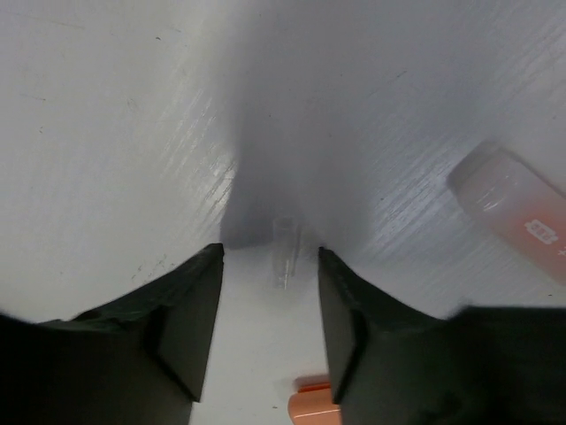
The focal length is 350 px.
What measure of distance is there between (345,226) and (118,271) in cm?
11.3

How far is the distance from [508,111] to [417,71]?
33 millimetres

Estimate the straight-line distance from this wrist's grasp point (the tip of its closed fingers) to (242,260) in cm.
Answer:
1.5

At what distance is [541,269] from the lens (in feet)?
0.443

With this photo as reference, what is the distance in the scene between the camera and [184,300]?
9.3cm

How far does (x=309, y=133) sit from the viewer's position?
126mm

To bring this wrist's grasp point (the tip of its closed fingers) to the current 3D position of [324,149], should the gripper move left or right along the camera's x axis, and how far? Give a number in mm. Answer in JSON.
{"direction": "right", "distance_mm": 21}

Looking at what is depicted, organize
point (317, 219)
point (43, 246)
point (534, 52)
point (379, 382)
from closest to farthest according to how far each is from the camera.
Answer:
point (379, 382) < point (534, 52) < point (317, 219) < point (43, 246)

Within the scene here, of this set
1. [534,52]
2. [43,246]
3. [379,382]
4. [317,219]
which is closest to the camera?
[379,382]

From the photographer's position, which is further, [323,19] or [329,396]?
[329,396]

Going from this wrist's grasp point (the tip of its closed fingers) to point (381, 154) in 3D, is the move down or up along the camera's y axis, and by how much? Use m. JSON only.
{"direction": "up", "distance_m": 0.039}

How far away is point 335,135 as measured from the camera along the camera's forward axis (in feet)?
0.411

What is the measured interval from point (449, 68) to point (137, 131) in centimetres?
11.4

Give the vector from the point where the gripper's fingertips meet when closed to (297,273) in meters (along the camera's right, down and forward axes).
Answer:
(0.013, 0.009, 0.008)

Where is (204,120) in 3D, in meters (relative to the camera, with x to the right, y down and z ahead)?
(-0.029, -0.035, 0.129)

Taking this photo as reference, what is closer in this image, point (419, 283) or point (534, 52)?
point (534, 52)

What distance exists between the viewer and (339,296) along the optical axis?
0.092 m

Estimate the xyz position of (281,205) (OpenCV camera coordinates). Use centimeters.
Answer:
(-0.1, -0.4, 14.2)

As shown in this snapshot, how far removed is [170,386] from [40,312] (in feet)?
0.514

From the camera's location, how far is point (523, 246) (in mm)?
127

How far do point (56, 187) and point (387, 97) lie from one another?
14.2 cm

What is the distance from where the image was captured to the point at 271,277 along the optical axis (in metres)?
0.161

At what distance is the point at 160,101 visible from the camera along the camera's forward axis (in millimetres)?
128

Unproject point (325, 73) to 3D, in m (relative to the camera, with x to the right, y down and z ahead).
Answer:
(0.014, -0.048, 0.116)

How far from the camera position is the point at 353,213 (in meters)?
0.140

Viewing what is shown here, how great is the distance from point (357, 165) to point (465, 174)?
3.9cm

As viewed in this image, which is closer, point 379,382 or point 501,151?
point 379,382
